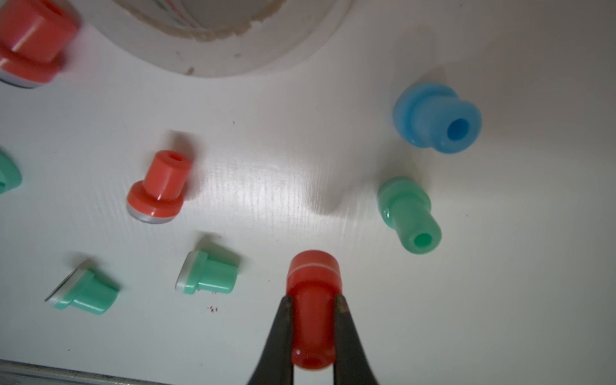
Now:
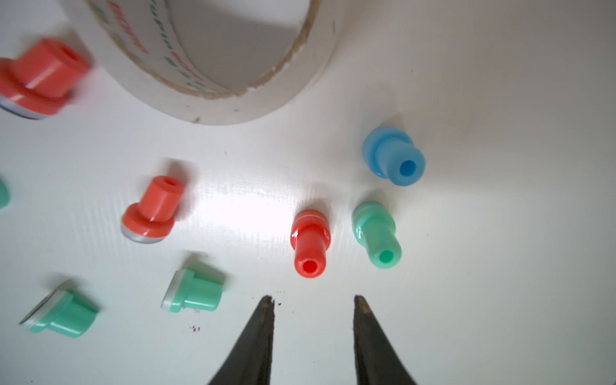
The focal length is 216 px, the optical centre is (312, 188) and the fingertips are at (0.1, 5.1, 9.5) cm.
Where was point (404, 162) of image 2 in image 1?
[454, 121]
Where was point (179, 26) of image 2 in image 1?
out of view
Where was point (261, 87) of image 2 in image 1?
[269, 20]
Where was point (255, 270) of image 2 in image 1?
[271, 252]
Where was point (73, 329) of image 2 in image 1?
[96, 306]
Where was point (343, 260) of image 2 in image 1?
[368, 243]
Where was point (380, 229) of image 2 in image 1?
[413, 209]
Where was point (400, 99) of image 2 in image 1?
[441, 49]
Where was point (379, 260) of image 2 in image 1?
[413, 244]
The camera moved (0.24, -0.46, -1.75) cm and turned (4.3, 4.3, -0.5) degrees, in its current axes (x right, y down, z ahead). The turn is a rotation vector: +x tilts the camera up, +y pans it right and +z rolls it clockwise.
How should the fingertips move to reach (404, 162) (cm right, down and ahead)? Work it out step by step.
Same point in image 1: (454, 121)
Lens distortion: small
With the camera's turn undone = (454, 121) rotated by (-4.3, -4.3, 0.5) degrees = (430, 142)
Disparity in x = 430 - 404 = 26 px
Pixels from centre = 430 - 312 = 118 px
Depth = (focal length * move right - pixels from centre * move ahead) / disparity = (216 * 0.24 - 118 * (-1.75)) / 26 = (51.84 - (-206.5)) / 26 = 258.34 / 26 = 9.9 cm
Right of the camera = (x - centre x) * depth / focal length = (404 - 312) * 9.9 / 216 = 4.2 cm
Down from the camera = (y - centre y) * depth / focal length = (162 - 188) * 9.9 / 216 = -1.2 cm
Offset = (right, down, depth) - fingertips = (4.2, -1.2, 9.9) - (0.1, 5.1, 9.5) = (4.1, -6.3, 0.4) cm
Between the fingers? no
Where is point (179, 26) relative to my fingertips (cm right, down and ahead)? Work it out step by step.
Same point in image 1: out of view, so can't triangulate
Depth: about 10.9 cm
Right of the camera: about -6.8 cm
Down from the camera: about -7.6 cm
Offset = (right, down, depth) - fingertips = (-6.8, -7.6, 10.9) - (0.1, 5.1, 9.5) = (-6.9, -12.7, 1.4) cm
Between the fingers? no
